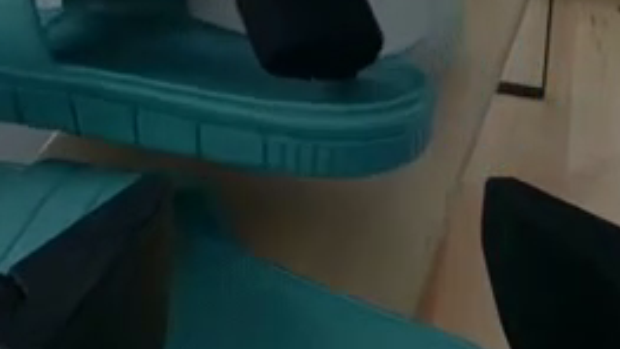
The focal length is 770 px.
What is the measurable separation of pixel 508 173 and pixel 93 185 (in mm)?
316

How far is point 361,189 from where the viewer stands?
1.108 feet

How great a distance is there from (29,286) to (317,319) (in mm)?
204

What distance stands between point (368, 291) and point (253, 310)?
5.3 centimetres

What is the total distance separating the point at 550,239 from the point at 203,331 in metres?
0.199

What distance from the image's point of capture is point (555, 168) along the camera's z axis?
1.699 feet

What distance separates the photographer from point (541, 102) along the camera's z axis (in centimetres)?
55.8

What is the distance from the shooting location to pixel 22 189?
30.3 cm

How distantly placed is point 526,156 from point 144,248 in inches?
18.45

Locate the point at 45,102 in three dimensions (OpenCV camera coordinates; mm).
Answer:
(-94, -26, 265)

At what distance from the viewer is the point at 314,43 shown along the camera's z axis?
0.842ft

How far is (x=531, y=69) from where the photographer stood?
1.900 feet

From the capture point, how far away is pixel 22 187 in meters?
0.304

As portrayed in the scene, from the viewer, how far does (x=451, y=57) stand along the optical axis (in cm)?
35.5

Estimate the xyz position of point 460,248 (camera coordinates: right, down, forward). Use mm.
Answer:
(92, 45, 488)

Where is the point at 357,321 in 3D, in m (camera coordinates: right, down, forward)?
(0.015, 0.049, 0.268)

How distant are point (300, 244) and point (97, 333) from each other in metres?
0.252

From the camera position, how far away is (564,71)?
1.885ft
